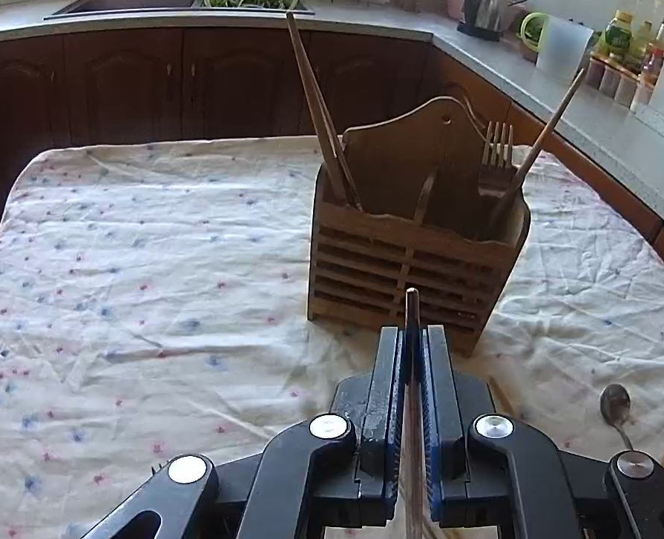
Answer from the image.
Give me the depth of the kettle at <487, 4>. (Unit: m) A rough figure will do. Answer: 1.20
How far is the kettle at <487, 4> from the spoon at <615, 400> (m)? A rough figure will do. Answer: 1.31
What's farther from the viewpoint: the white floral cloth at <133, 293> or the slatted wooden utensil holder at <422, 241>? Answer: white floral cloth
